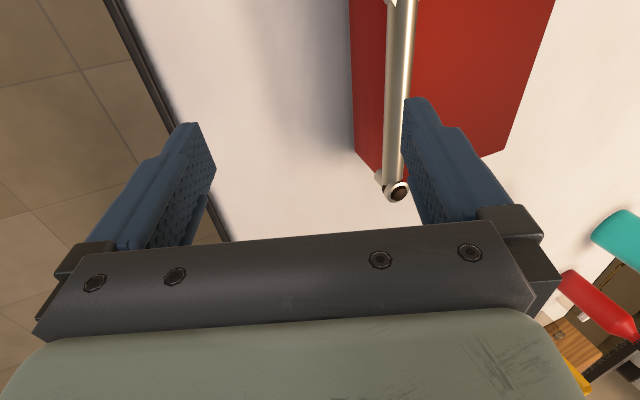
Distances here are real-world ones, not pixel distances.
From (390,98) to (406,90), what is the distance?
0.011 m

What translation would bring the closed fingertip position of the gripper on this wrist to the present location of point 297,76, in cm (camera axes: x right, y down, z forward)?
(-1.1, -7.3, 10.9)

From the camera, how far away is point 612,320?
0.767 m

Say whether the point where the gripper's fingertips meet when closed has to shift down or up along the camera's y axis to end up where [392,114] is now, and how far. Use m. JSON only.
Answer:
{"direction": "up", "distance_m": 0.025}

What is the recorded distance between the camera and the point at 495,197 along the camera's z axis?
85mm

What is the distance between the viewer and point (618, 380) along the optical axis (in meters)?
2.129

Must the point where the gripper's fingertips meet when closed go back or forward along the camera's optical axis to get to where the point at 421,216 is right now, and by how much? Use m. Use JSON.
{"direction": "back", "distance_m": 0.034}

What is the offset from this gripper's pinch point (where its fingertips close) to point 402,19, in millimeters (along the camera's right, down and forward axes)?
(52, -65, 13)

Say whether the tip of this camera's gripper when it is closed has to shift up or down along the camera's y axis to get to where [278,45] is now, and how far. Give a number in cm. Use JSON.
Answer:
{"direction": "up", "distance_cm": 8.9}

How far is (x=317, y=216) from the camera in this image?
37.1cm

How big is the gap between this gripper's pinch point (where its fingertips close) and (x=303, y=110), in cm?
14.0

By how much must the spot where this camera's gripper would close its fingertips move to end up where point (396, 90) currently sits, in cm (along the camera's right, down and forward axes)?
(5.5, -3.6, 3.9)

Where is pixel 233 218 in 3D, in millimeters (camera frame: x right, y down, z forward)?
(-92, 20, 326)

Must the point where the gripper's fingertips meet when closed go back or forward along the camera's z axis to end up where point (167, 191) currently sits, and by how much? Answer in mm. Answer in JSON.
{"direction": "back", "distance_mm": 42}

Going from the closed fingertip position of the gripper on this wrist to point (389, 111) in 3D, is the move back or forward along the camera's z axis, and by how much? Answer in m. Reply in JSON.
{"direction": "forward", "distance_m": 0.051}

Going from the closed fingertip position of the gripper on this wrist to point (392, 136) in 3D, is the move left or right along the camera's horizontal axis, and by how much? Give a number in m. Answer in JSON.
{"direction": "right", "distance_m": 0.058}

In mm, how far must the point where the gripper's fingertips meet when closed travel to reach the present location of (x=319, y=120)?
149

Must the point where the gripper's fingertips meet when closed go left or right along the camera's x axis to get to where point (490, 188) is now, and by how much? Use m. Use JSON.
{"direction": "right", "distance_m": 0.057}

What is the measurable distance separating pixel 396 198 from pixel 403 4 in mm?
130
